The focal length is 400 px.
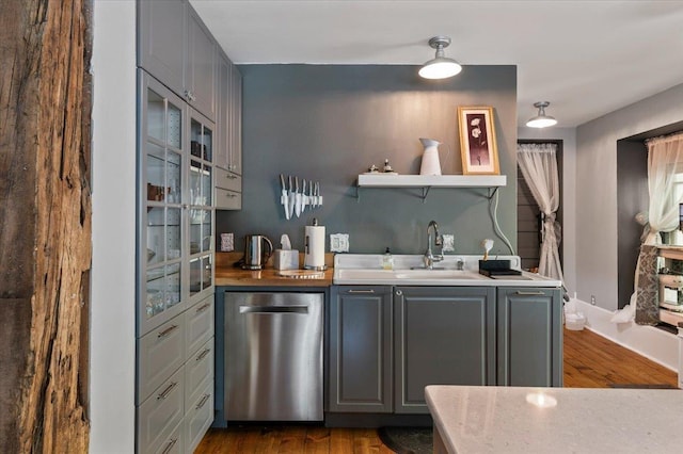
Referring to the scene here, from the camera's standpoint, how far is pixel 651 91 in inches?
136

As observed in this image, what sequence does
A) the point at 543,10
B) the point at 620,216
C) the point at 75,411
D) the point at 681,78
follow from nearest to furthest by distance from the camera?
1. the point at 75,411
2. the point at 543,10
3. the point at 681,78
4. the point at 620,216

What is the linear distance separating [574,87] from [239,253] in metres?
3.06

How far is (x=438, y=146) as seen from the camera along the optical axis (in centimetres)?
288

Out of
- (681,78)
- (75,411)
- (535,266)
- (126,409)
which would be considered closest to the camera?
(75,411)

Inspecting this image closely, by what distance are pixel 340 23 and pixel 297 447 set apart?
7.94 feet

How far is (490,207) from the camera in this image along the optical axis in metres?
2.95

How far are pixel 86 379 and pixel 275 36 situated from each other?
2.20 metres

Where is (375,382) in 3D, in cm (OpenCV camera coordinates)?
(20, 92, 238)

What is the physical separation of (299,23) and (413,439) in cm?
250

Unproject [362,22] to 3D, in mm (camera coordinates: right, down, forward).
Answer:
(118, -1163, 2293)

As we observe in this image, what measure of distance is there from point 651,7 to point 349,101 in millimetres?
1793

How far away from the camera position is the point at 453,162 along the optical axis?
2938mm

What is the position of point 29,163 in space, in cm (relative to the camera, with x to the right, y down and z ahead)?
(-60, -12, 77)

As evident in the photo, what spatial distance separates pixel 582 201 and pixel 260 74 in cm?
386

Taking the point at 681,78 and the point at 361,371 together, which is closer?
the point at 361,371

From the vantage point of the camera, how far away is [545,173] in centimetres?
479

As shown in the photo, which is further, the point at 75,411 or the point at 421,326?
the point at 421,326

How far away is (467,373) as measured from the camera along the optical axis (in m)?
2.36

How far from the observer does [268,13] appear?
2.20m

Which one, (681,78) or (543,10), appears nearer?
(543,10)

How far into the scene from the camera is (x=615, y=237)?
4.11 m

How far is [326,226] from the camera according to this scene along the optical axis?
296 cm
